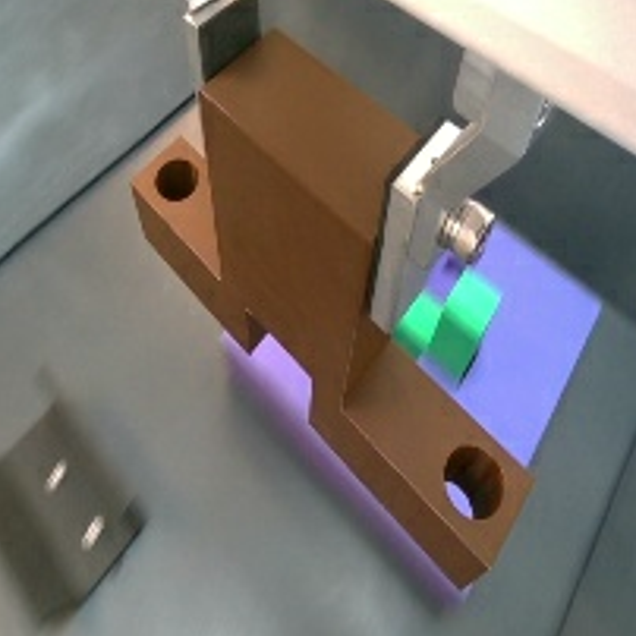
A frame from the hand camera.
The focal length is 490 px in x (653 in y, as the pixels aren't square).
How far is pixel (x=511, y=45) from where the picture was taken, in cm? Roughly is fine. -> 7
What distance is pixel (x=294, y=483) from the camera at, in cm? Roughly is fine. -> 41
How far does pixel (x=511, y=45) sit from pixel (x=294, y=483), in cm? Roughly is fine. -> 37
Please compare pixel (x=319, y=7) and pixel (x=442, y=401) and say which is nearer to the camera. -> pixel (x=442, y=401)
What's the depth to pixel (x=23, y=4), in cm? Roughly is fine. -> 47
